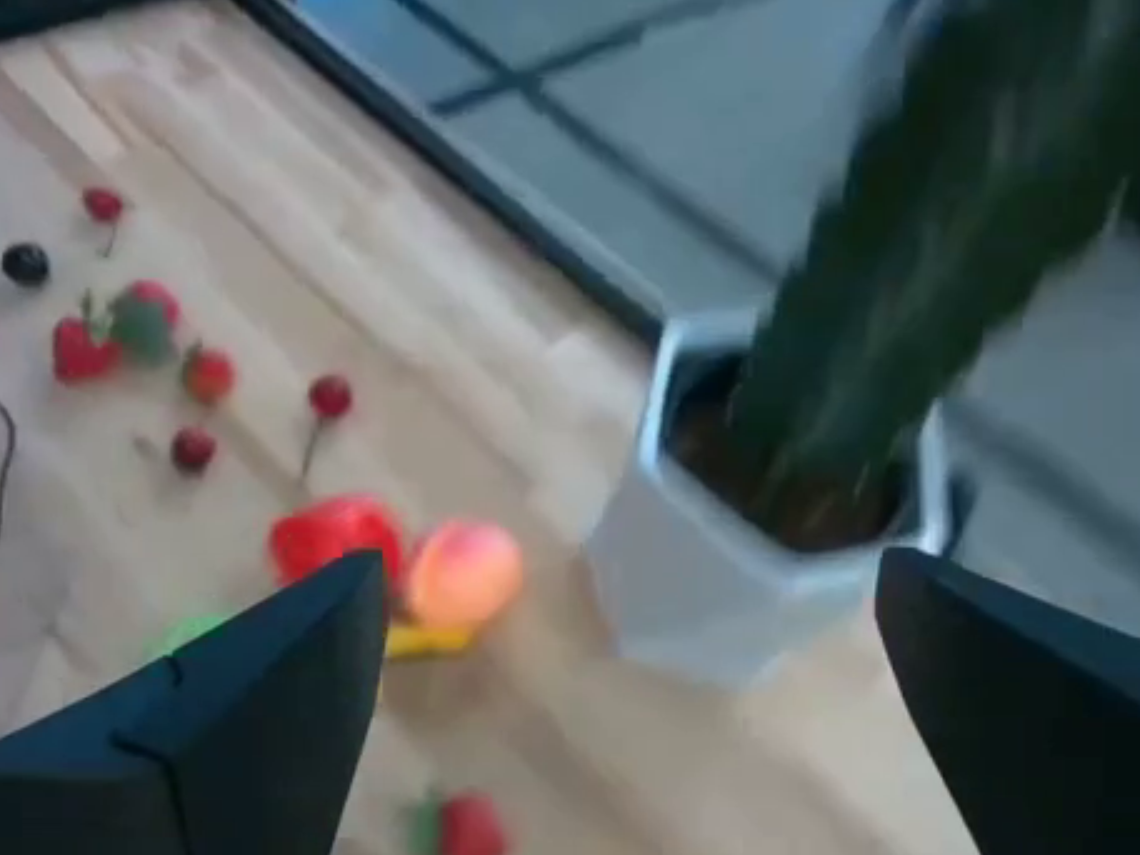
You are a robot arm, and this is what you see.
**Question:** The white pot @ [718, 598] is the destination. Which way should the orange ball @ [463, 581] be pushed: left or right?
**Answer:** Right

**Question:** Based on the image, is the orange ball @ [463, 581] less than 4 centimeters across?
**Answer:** No

